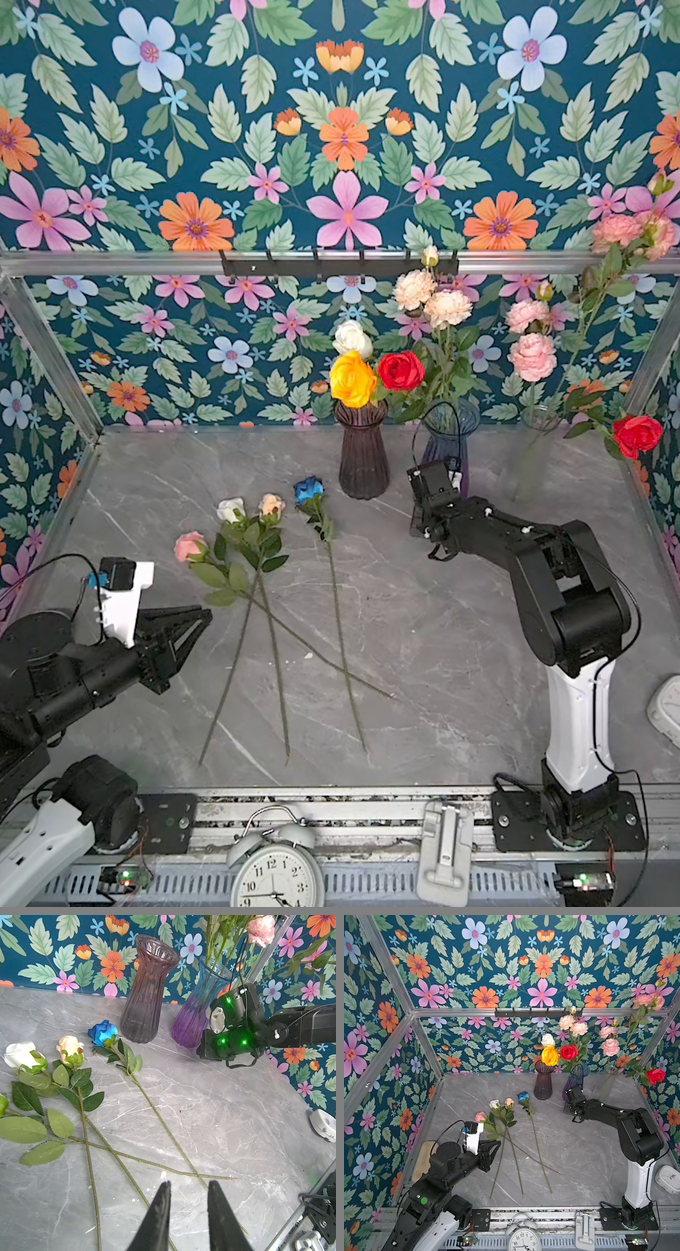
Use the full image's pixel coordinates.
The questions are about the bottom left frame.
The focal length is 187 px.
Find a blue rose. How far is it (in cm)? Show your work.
Location: (103, 1031)
Opposite edges: (92, 1039), (114, 1025)
Apparent span = √((114 − 92)² + (1039 − 1025)²) = 26 px
True span ≈ 5.7 cm
Depth = focal length × true span / apparent span = 187 × 5.7 / 26 = 41.0 cm
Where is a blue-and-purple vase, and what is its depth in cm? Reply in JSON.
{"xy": [191, 1022], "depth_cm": 55.5}
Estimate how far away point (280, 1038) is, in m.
0.33
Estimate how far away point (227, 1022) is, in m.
0.43
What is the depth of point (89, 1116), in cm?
35.2
